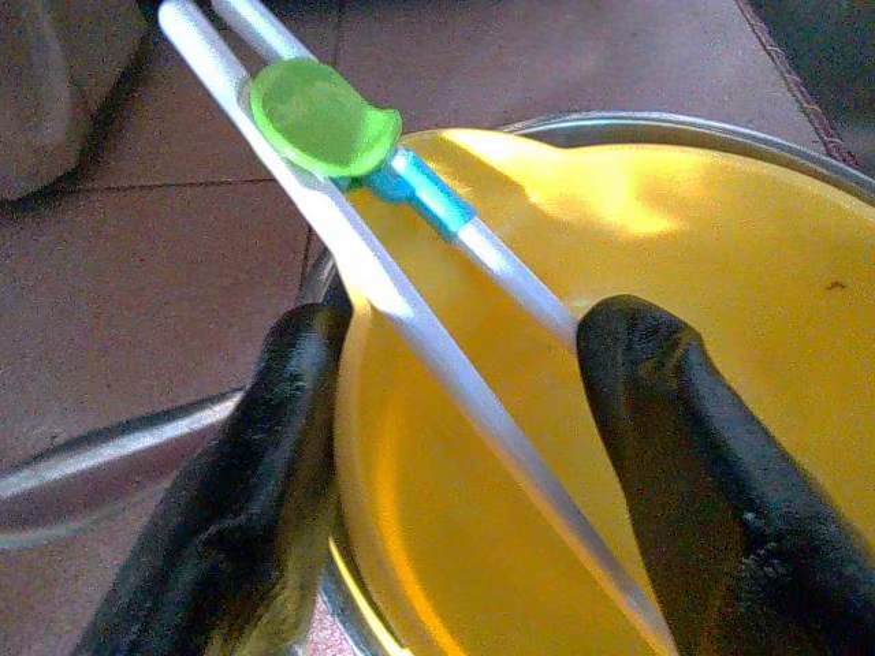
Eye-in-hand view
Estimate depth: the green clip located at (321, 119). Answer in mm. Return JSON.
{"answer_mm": 106}
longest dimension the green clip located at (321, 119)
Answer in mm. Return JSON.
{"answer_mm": 30}
